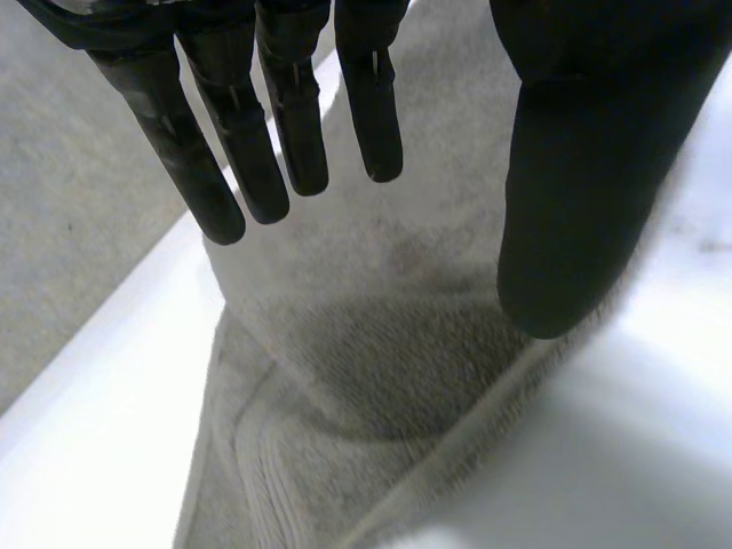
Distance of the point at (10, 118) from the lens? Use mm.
About 562 mm.
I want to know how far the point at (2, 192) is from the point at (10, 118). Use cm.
About 9.4 cm.
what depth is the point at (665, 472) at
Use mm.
About 182 mm.
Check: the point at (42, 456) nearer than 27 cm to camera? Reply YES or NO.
NO.
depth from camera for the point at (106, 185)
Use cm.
About 63.6 cm.
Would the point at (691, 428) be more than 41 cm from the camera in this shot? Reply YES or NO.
NO.
